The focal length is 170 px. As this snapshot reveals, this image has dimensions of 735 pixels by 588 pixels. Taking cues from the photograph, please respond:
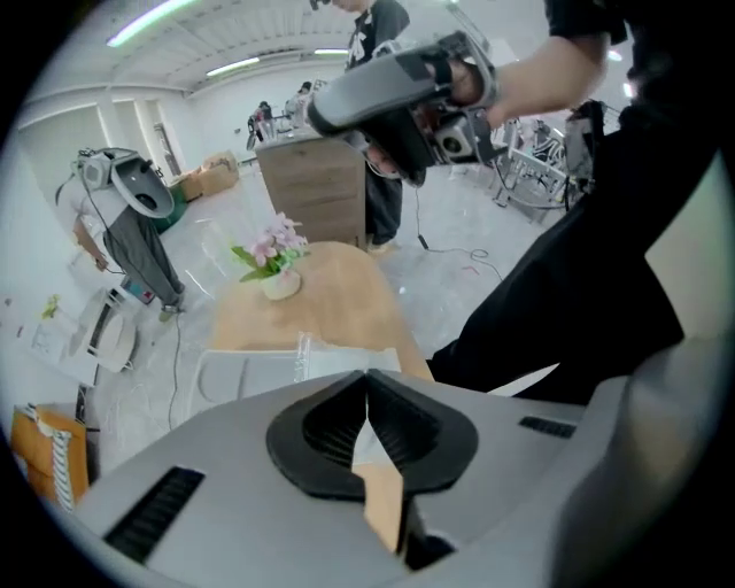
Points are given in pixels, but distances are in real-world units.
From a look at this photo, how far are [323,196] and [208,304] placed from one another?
110.4 cm

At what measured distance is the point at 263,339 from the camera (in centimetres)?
38.9

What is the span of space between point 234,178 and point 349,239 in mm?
3268

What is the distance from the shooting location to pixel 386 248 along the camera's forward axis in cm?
128.5

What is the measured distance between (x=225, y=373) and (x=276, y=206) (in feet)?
2.413

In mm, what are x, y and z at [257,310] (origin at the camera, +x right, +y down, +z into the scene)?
(-299, 62, 436)

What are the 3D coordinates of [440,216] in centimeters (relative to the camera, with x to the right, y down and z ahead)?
(75.3, -72.3, 157.8)

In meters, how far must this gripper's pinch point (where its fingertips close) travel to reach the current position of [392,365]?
0.197

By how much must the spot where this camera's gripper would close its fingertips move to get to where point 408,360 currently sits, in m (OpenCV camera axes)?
(0.085, 0.100, 0.240)

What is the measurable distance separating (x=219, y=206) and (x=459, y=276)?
10.175ft

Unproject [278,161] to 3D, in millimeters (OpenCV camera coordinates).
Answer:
(-356, -526, 575)

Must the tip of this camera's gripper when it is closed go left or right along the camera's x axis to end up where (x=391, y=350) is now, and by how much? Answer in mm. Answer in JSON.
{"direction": "right", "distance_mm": 39}

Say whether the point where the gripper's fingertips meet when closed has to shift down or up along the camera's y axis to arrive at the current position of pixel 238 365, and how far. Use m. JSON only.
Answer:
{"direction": "down", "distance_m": 0.098}

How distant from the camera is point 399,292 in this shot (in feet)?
3.463

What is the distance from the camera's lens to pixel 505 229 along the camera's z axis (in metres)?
1.490

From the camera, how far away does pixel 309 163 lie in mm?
626

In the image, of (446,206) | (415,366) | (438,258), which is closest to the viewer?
(415,366)

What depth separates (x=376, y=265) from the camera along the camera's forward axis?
521mm

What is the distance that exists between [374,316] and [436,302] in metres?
0.718

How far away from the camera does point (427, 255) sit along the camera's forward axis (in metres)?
1.247

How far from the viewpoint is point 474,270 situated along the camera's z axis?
1151mm

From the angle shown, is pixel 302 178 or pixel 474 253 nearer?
pixel 302 178

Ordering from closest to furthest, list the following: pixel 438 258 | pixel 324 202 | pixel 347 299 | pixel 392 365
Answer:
pixel 392 365 < pixel 347 299 < pixel 324 202 < pixel 438 258

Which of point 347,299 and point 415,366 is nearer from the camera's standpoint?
point 415,366

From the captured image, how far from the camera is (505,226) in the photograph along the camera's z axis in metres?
1.516

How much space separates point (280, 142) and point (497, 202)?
252.1cm

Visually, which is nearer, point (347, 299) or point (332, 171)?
point (347, 299)
